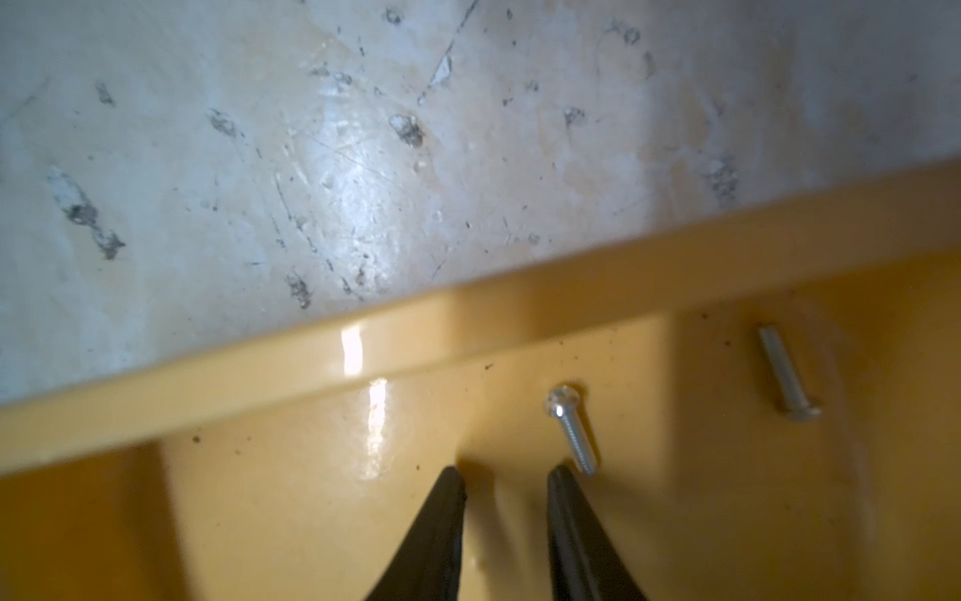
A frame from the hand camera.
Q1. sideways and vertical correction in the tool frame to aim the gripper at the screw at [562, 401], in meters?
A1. It's 0.020 meters to the right and 0.024 meters up in the gripper's frame.

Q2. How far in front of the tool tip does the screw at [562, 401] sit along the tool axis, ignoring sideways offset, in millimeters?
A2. Around 7 millimeters forward.

